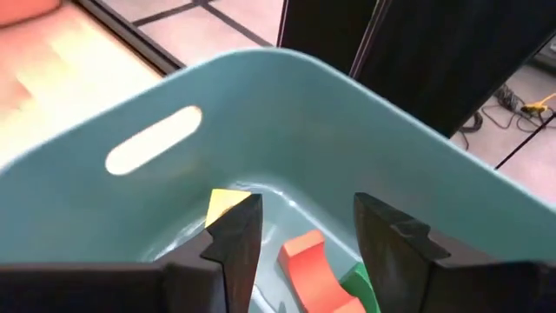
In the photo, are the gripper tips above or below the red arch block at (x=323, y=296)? In the photo, the gripper tips are above the red arch block at (x=323, y=296).
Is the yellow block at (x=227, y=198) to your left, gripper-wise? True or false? true
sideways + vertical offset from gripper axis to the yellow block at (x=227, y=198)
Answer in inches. To center the yellow block at (x=227, y=198) on the tool axis, the gripper moves 2.0 in to the left and 1.8 in down.
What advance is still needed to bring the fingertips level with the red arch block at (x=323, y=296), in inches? Close to 1.8 in.
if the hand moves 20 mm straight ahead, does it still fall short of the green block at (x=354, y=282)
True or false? true
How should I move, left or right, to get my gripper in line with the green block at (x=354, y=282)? Should be right.
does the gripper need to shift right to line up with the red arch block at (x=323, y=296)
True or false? true
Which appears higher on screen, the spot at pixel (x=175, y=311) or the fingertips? In the picture, the fingertips appear higher than the spot at pixel (x=175, y=311).
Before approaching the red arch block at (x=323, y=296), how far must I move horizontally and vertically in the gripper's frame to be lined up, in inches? It's 0.7 in to the right and 3.8 in down.
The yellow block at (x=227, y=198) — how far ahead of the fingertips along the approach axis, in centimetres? Estimated 8.9 cm.
